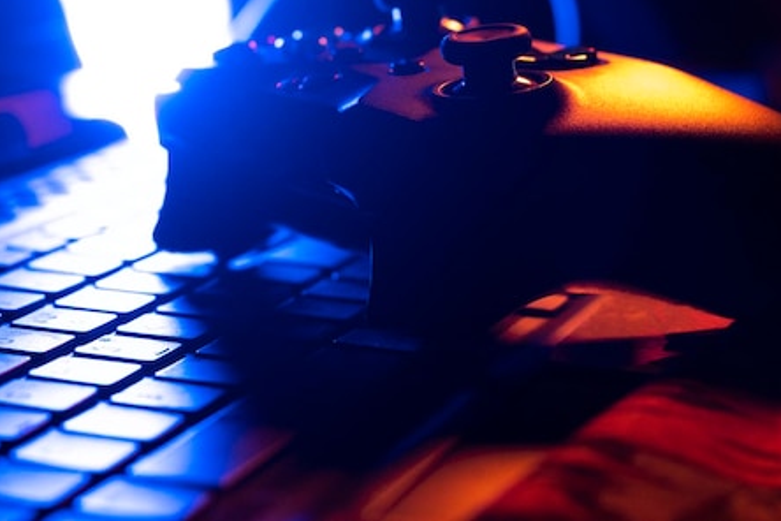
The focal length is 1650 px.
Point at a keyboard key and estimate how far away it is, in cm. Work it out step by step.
Location: (211, 453)
Endpoints: (131, 474), (284, 433)
Span in the image = √((284 - 131)² + (474 - 433)²) = 158 px
Actual span ≈ 2.2 cm
Depth = focal length · actual span / span in the image = 1650 · 2.2 / 158 = 23.0 cm
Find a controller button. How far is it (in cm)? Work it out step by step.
Location: (488, 58)
Endpoints: (444, 58), (528, 51)
Span in the image = √((528 - 444)² + (58 - 51)²) = 84 px
Actual span ≈ 1.4 cm
Depth = focal length · actual span / span in the image = 1650 · 1.4 / 84 = 27.5 cm
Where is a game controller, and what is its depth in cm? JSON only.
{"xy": [519, 171], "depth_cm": 26.2}
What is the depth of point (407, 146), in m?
0.268
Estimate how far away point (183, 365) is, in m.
0.249
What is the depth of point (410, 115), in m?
0.273
